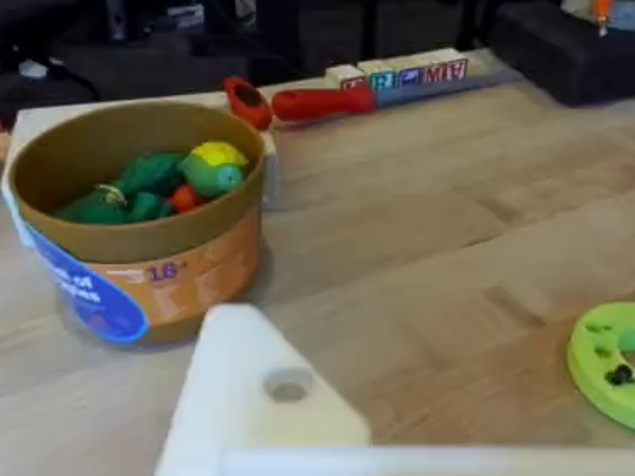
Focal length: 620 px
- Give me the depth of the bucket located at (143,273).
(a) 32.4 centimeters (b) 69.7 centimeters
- a
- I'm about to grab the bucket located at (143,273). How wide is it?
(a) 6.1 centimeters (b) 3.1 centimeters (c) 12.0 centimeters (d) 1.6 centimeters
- c
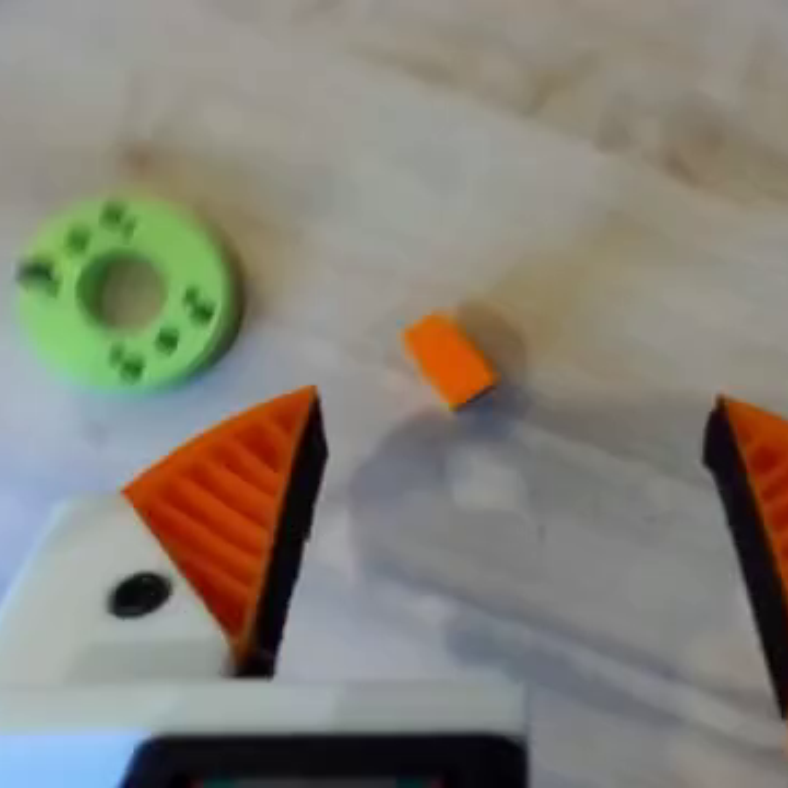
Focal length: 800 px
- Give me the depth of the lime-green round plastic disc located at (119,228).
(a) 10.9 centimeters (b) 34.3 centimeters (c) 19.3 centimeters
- b
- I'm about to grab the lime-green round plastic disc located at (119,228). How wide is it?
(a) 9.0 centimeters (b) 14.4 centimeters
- a
